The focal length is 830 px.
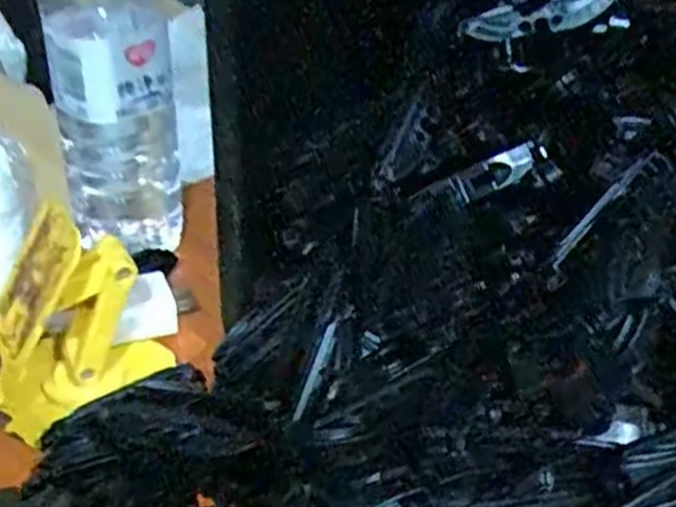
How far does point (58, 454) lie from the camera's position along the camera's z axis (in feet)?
1.204

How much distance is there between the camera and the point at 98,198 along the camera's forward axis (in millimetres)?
505

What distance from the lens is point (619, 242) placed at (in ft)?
1.193

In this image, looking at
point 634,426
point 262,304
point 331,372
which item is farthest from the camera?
point 262,304

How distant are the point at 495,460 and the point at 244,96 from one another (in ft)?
0.645

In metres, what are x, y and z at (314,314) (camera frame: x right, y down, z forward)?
(-0.011, 0.028, 0.390)

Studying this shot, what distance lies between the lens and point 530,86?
1.404 ft

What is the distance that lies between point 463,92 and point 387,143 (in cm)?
4.9

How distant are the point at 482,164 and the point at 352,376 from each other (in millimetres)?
131

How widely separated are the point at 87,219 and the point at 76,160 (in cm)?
3.9

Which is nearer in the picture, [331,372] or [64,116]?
[331,372]

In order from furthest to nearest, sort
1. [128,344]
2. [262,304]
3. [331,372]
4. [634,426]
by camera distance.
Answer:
[128,344], [262,304], [331,372], [634,426]

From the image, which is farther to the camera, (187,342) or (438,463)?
(187,342)

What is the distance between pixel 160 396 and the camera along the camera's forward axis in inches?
14.85

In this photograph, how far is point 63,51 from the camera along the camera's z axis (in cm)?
46.6

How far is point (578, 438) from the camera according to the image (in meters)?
0.322

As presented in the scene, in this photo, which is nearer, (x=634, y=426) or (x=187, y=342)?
(x=634, y=426)

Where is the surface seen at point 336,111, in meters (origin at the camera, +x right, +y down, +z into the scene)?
(-0.001, -0.072, 0.421)

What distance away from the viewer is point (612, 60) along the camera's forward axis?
431 mm

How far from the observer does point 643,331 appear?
341 millimetres

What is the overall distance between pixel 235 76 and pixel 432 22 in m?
0.111

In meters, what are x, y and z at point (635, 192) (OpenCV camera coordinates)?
(0.130, -0.027, 0.373)

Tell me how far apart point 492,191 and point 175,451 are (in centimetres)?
19.4
